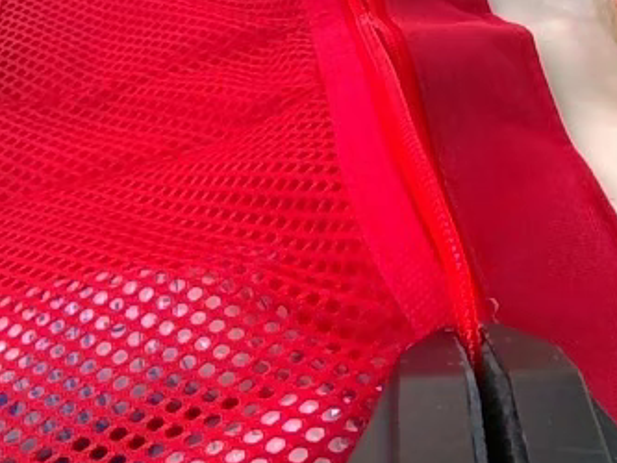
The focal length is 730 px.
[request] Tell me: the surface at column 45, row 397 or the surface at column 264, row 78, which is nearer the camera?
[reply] surface at column 45, row 397
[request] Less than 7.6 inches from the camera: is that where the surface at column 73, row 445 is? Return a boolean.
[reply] true
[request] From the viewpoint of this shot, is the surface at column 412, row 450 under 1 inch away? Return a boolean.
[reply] false
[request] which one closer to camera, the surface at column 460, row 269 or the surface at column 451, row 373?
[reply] surface at column 451, row 373
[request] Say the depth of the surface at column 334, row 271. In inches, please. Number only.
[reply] 4.8
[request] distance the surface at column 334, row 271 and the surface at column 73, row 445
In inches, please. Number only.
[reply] 1.9
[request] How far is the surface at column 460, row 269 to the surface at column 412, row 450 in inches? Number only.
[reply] 1.7
